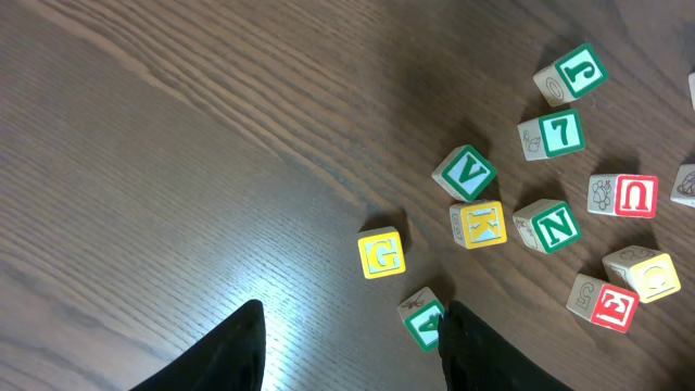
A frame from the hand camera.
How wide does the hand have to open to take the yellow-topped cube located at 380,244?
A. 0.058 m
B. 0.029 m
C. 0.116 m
B
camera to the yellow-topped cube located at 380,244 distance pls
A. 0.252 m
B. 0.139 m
A
